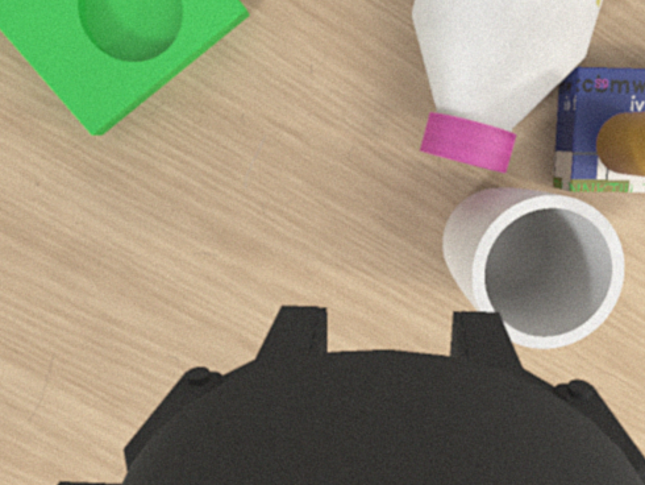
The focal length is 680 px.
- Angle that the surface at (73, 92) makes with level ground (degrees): 0
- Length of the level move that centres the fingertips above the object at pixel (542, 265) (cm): 5.3
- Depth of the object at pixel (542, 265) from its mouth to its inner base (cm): 5.7
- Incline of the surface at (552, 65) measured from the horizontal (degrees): 47
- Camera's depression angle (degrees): 81
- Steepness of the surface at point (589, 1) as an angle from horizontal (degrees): 44
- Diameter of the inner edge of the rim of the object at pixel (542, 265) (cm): 4.0
